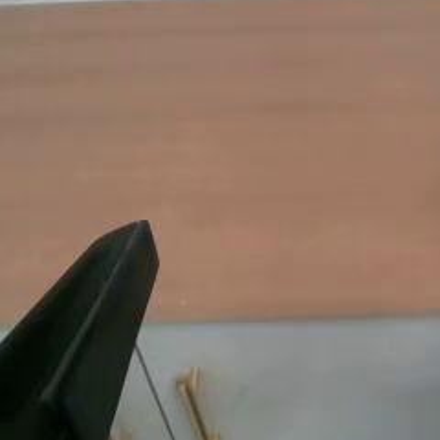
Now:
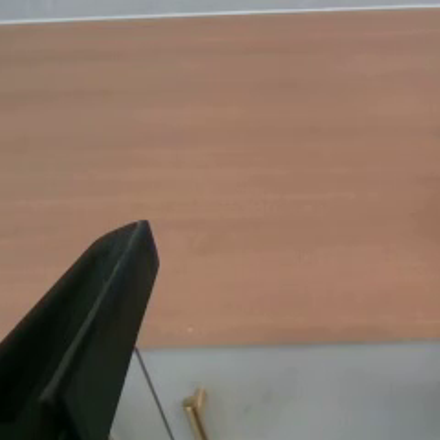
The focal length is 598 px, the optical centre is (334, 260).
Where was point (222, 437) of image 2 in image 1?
[218, 420]
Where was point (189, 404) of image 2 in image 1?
[183, 381]
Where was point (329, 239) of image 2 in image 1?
[328, 213]
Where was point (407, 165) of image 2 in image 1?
[409, 141]
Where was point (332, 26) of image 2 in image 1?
[332, 6]
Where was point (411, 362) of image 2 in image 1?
[413, 338]
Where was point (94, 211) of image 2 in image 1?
[86, 187]
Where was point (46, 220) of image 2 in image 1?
[37, 196]
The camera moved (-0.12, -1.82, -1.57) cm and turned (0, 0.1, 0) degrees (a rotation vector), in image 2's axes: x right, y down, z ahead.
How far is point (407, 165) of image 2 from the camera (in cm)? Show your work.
Match in image 1: (409, 141)
Lens distortion: small
Without the rotation = (409, 141) rotated by (0, -0.1, 0) degrees = (408, 141)
Disparity in y = 141 - 165 = -24 px
Pixels from centre = 141 - 260 = -119 px
Depth = (focal length · move down - pixels from centre · move ahead) / disparity = (598 · (-1.82) - (-119) · (-1.57)) / (-24) = (-1088.36 - 186.83) / (-24) = -1275.19 / (-24) = 53.1 cm
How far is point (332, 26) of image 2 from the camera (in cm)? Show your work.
Match in image 1: (332, 6)
Lens distortion: small
Without the rotation = (332, 6) rotated by (0, -0.1, 0) degrees = (331, 6)
Disparity in y = 6 - 26 = -20 px
Pixels from centre = 6 - 260 = -254 px
Depth = (focal length · move down - pixels from centre · move ahead) / disparity = (598 · (-1.82) - (-254) · (-1.57)) / (-20) = (-1088.36 - 398.78) / (-20) = -1487.14 / (-20) = 74.4 cm
